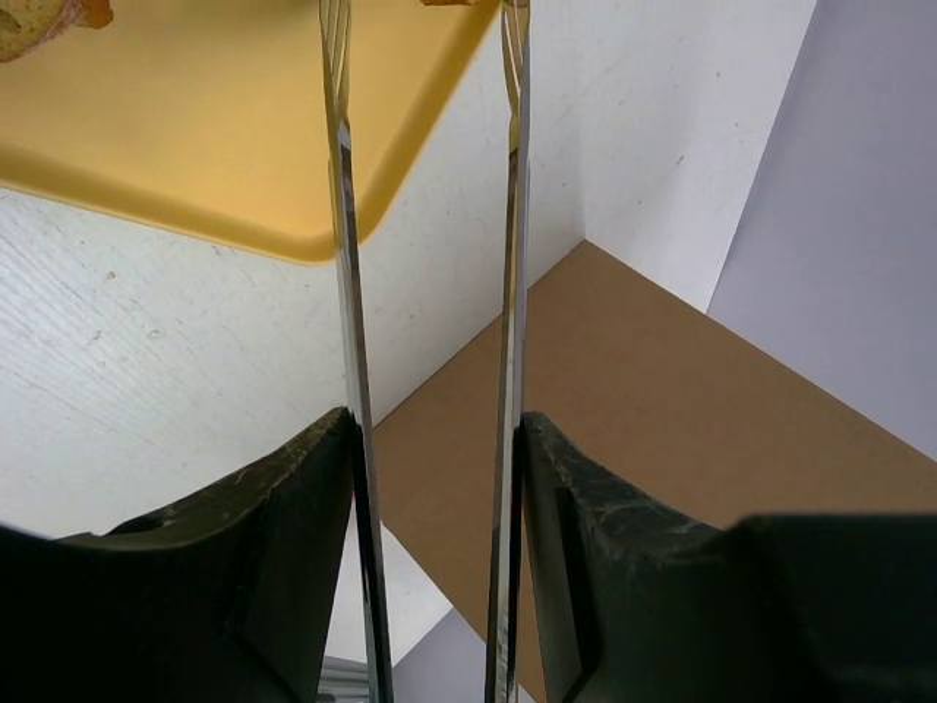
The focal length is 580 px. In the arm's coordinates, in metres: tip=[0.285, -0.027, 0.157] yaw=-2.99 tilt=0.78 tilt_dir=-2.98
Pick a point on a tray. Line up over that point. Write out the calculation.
Tray: pixel (191, 132)
Going straight down, the gripper lands at: (186, 198)
Offset right in the picture: about 0.011 m
Offset up in the picture: about 0.023 m
Picture right, in the arm's axes = (cos(yaw), sin(yaw)) = (cos(-2.99), sin(-2.99)) = (-0.989, -0.151)
Picture up, in the arm's axes = (-sin(yaw), cos(yaw)) = (0.151, -0.989)
Move = offset right * picture right + offset up * picture up = 0.011 * (-0.989, -0.151) + 0.023 * (0.151, -0.989) = (-0.007, -0.024) m
New position = tip + move = (0.285, -0.027) + (-0.007, -0.024) = (0.278, -0.051) m
Distance to move = sqrt((-0.007)^2 + (-0.024)^2) = 0.025 m
Lined up before the move (within 0.02 m)? 0.025 >= 0.02, so no
